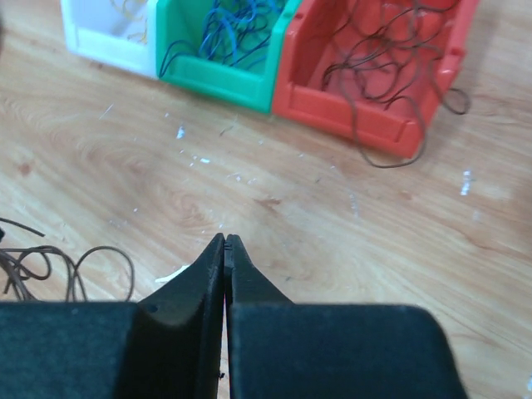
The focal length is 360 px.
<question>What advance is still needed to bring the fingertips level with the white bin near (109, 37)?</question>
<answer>about 26.9 centimetres</answer>
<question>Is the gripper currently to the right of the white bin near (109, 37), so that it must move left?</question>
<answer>yes</answer>
